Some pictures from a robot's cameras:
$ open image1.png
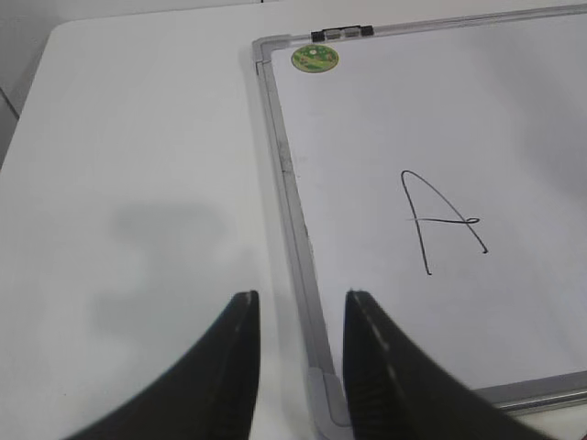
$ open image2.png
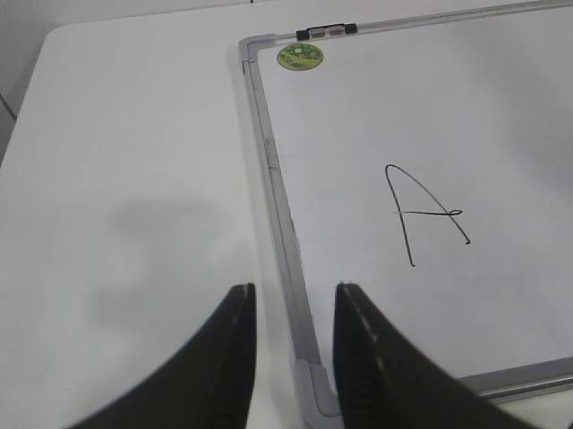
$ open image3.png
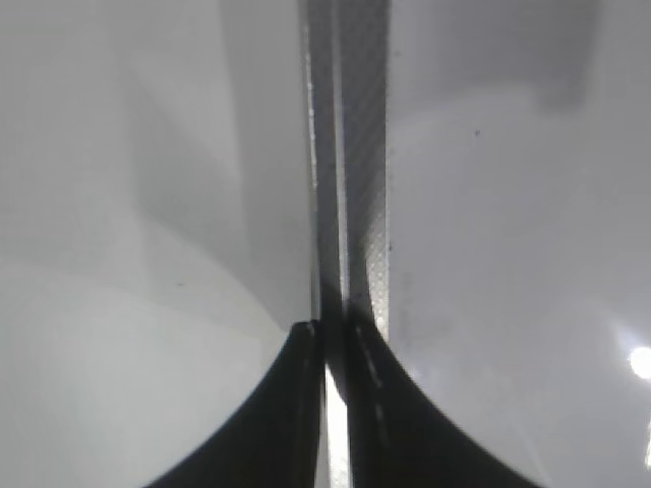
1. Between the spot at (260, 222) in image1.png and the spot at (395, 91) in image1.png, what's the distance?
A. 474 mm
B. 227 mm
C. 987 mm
B
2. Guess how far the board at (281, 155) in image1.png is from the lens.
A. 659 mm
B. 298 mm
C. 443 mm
C
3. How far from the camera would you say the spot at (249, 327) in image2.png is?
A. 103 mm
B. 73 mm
A
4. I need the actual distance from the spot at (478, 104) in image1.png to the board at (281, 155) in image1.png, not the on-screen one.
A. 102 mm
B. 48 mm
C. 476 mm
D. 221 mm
D
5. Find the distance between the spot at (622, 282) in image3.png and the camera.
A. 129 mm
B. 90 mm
A
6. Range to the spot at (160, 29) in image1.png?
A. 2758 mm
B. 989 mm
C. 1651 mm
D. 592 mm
D
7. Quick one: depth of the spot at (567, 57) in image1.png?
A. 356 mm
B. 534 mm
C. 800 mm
B
